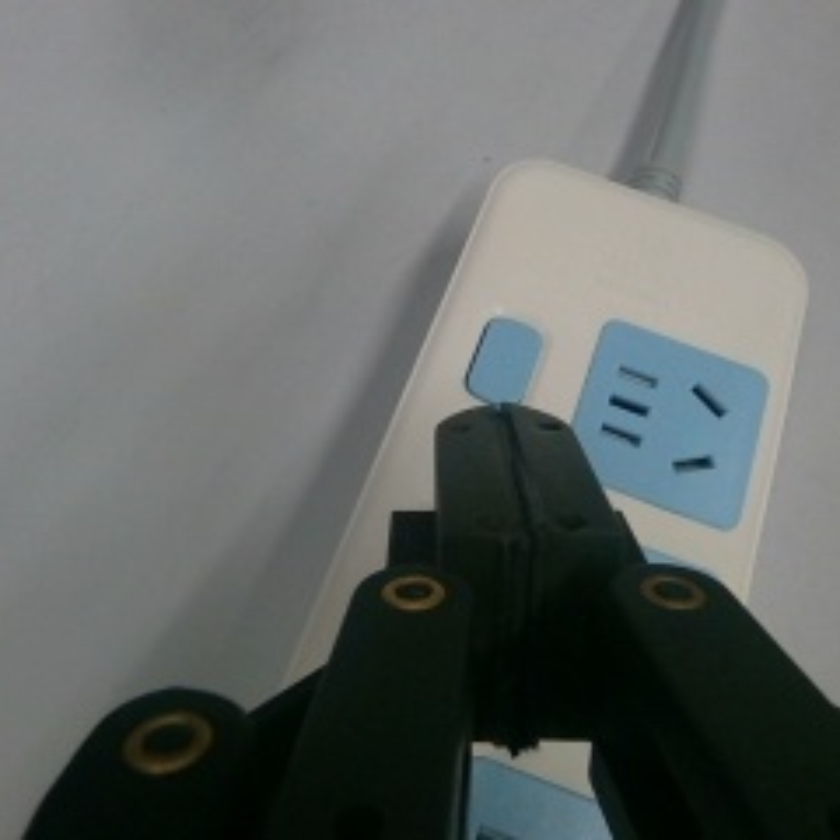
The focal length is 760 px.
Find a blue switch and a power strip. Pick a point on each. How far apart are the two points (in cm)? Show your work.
Blue switch: at (505, 358), depth ≈ 14.7 cm
Power strip: at (621, 323), depth ≈ 15.1 cm
Difference in the image plane ≈ 2.4 cm
Depth difference = 15.1 - 14.7 = 0.4 cm
Total distance = sqrt(difference in the image plane^2 + depth difference^2) = sqrt(2.4^2 + 0.4^2) = 2.4 cm
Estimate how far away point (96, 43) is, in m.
0.203
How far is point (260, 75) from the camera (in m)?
0.203
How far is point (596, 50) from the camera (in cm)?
21.5
